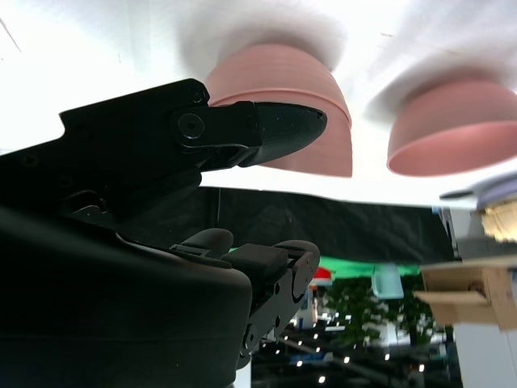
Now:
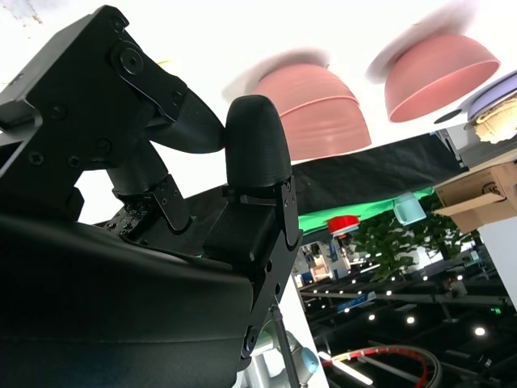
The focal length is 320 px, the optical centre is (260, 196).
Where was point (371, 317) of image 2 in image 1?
[322, 379]
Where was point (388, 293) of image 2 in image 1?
[346, 359]
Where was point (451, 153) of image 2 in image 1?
[449, 238]
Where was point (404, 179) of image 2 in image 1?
[392, 248]
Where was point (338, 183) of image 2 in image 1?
[321, 229]
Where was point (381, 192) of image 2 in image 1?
[363, 254]
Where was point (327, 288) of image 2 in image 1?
[287, 334]
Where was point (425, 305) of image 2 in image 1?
[378, 385]
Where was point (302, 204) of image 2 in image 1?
[276, 238]
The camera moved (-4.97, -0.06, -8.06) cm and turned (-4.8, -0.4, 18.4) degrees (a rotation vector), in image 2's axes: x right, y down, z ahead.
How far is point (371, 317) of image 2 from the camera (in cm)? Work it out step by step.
Match in image 1: (322, 379)
Lens distortion: small
With the camera's turn undone = (322, 379) rotated by (4.8, 0.4, -18.4) degrees = (370, 318)
Shift in x = 370 − 371 = -1 px, too small to triangulate
Estimated depth ≈ 543.1 cm
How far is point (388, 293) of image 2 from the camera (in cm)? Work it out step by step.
Match in image 1: (346, 359)
Lens distortion: small
With the camera's turn undone = (346, 359) rotated by (4.8, 0.4, -18.4) degrees = (387, 293)
Shift in x = 387 − 388 = -1 px, too small to triangulate
Estimated depth ≈ 556.7 cm
